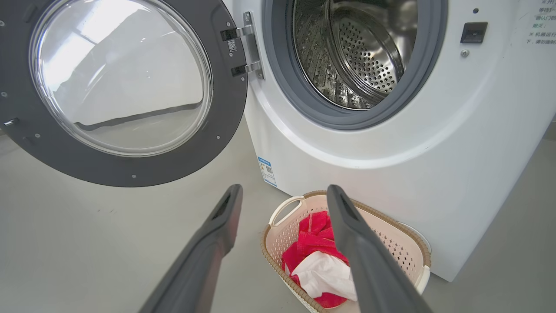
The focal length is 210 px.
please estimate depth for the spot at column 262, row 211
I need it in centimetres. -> About 71.7 centimeters.
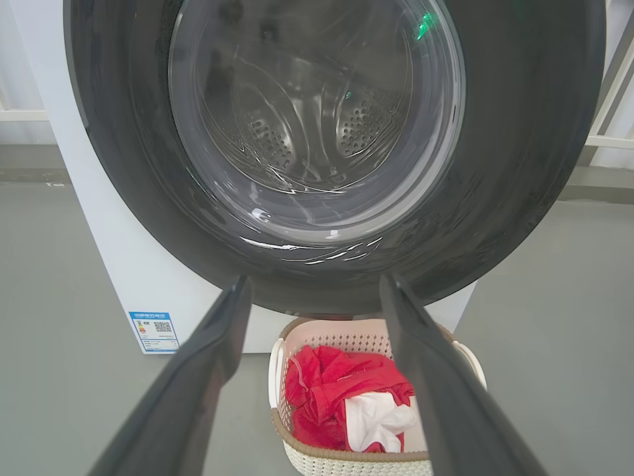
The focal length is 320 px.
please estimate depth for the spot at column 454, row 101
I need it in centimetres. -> About 38.6 centimeters.
